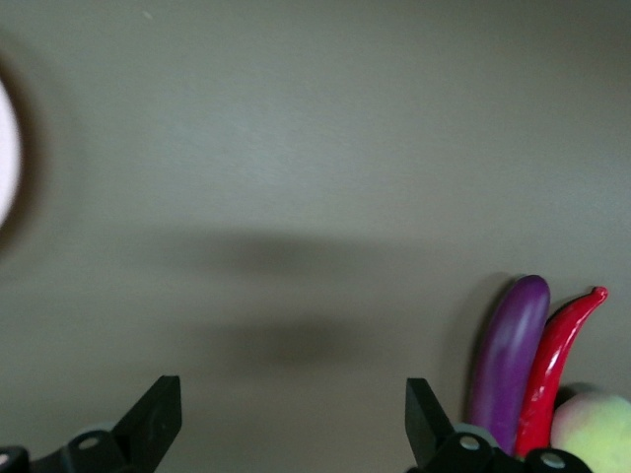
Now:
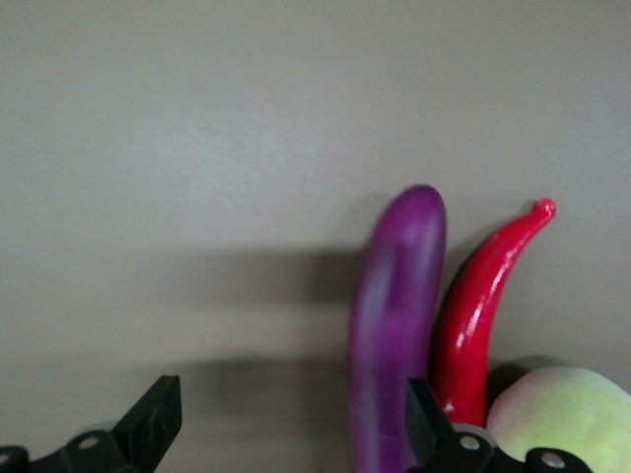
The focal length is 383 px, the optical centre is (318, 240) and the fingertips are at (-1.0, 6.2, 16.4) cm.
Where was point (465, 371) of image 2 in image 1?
[546, 391]
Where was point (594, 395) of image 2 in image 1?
[626, 412]
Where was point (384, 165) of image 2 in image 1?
[507, 255]
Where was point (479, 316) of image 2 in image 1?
[557, 358]
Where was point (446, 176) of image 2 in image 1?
[543, 266]
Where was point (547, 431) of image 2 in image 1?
[598, 429]
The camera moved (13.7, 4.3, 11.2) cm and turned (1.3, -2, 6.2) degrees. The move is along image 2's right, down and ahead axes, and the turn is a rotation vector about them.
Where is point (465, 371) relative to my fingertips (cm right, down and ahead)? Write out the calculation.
Same point in image 1: (546, 391)
Lens distortion: small
Corrected for the turn = (546, 391) rotated by (-1.3, 2, -6.2) degrees = (583, 378)
Disparity in x = 583 - 465 = 118 px
Pixels from centre = 583 - 318 = 265 px
Depth = (focal length * move right - pixels from centre * move ahead) / disparity = (383 * 13.7 - 265 * 11.2) / 118 = (5247.1 - 2968) / 118 = 2279.1 / 118 = 19.3 cm
Right of the camera = (x - centre x) * depth / focal length = (465 - 318) * 19.3 / 383 = 7.4 cm
Down from the camera = (y - centre y) * depth / focal length = (371 - 240) * 19.3 / 383 = 6.6 cm
Offset = (right, down, depth) - fingertips = (7.4, 6.6, 19.3) - (-1.0, 6.2, 16.4) = (8.4, 0.4, 2.9) cm
Between the fingers? no
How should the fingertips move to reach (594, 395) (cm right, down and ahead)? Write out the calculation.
Same point in image 1: (626, 412)
Lens distortion: small
Corrected for the turn = (626, 412) rotated by (-1.3, 2, -6.2) degrees = (670, 391)
Disparity in x = 670 - 594 = 76 px
Pixels from centre = 670 - 318 = 352 px
Depth = (focal length * move right - pixels from centre * move ahead) / disparity = (383 * 13.7 - 352 * 11.2) / 76 = (5247.1 - 3942.4) / 76 = 1304.7 / 76 = 17.2 cm
Right of the camera = (x - centre x) * depth / focal length = (594 - 318) * 17.2 / 383 = 12.4 cm
Down from the camera = (y - centre y) * depth / focal length = (395 - 240) * 17.2 / 383 = 7.0 cm
Offset = (right, down, depth) - fingertips = (12.4, 7.0, 17.2) - (-1.0, 6.2, 16.4) = (13.4, 0.8, 0.8) cm
Between the fingers? no
